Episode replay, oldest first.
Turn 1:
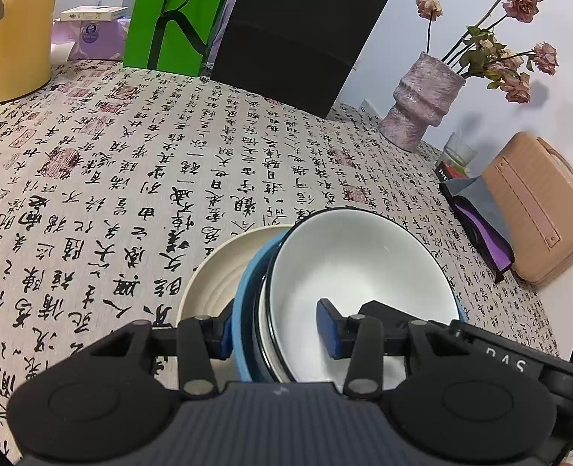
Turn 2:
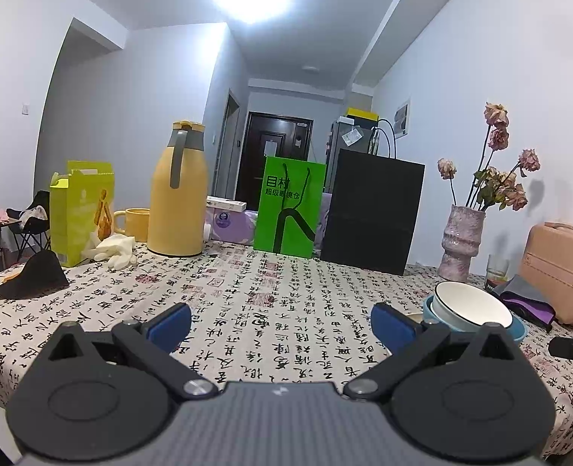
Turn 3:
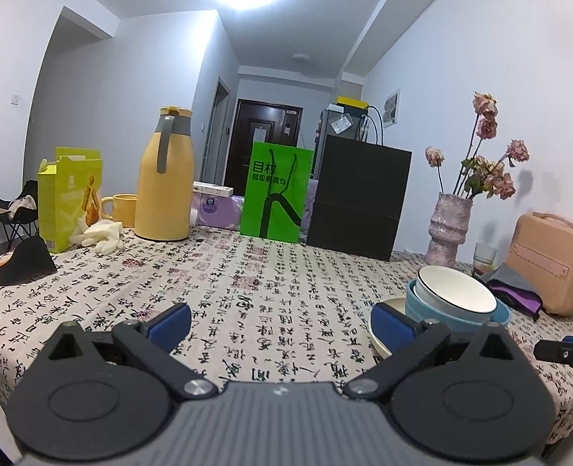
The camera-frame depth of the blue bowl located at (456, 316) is 0.267 m.
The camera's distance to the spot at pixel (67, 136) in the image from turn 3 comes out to 2.718 m.
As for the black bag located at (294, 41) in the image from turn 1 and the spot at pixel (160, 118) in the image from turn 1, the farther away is the black bag located at (294, 41) in the image from turn 1.
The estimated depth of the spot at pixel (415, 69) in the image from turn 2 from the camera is 2.163 m.
